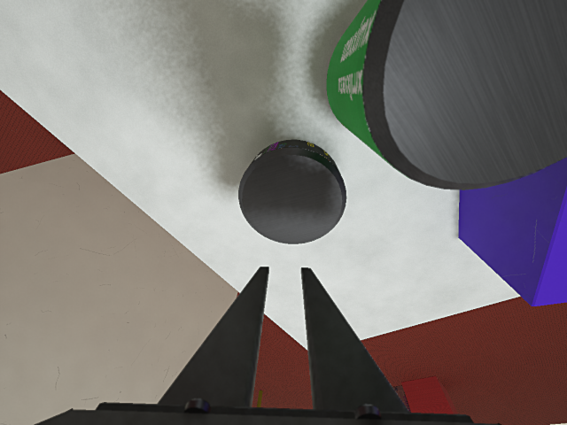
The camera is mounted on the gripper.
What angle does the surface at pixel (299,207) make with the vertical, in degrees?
About 90 deg
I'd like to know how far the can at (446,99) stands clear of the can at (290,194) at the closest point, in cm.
About 2.2 centimetres
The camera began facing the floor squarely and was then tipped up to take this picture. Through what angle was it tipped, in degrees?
About 31 deg
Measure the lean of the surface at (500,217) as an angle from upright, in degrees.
About 0 deg
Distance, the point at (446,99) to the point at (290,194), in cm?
About 10.8 centimetres
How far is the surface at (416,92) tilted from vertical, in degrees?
About 90 deg
